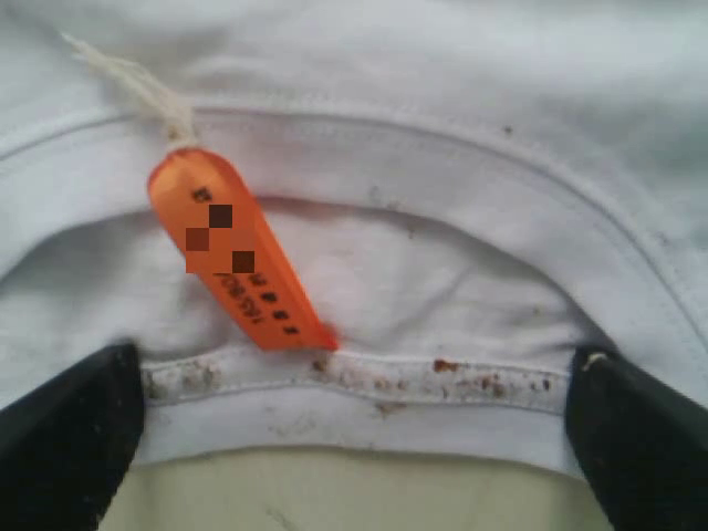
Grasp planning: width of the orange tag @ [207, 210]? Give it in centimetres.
1.6 cm
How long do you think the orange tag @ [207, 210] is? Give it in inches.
1.8 in
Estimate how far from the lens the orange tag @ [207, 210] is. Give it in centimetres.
10.0 cm
